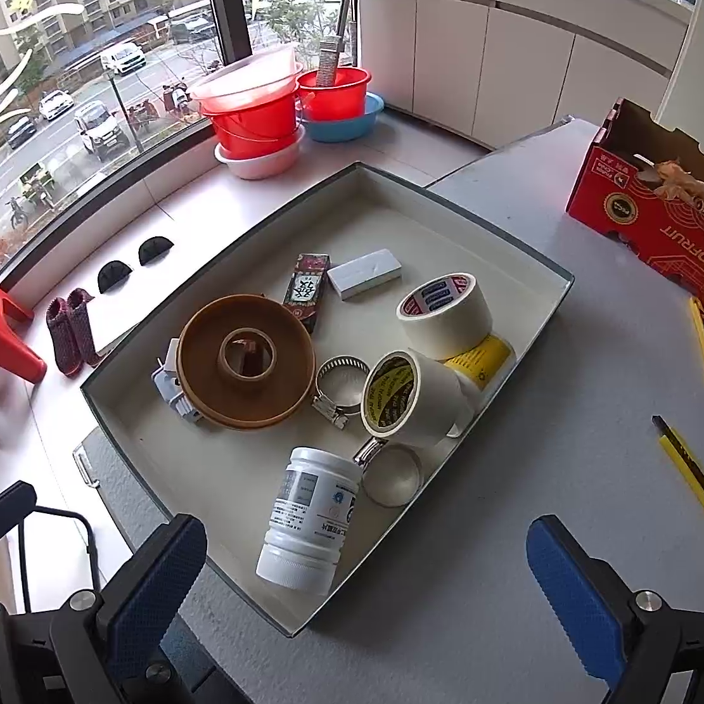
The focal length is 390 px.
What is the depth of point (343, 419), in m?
0.22
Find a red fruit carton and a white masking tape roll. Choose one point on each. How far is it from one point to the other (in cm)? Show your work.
Red fruit carton: pixel (666, 234), depth: about 25.4 cm
White masking tape roll: pixel (444, 316), depth: about 20.2 cm
Gap in the image plane: about 25.8 cm
Depth gap = 25.4 - 20.2 = 5.2 cm
Straight-line distance = sqrt(gap in the image plane^2 + depth gap^2) = sqrt(25.8^2 + 5.2^2) = 26.3 cm
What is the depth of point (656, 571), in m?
0.19
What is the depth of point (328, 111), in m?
1.12
